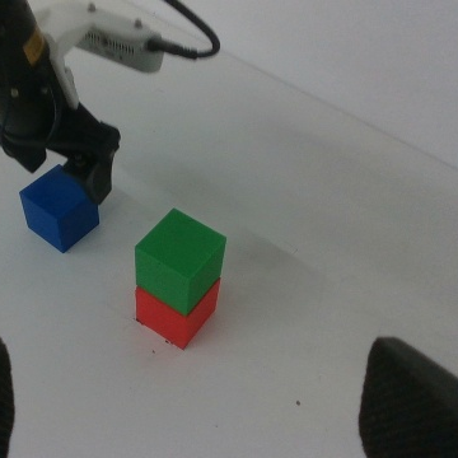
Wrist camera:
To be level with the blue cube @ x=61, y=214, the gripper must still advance thirty-seven centimetres.
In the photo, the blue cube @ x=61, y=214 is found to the left of the gripper.
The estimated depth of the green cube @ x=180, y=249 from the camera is forty-two centimetres.
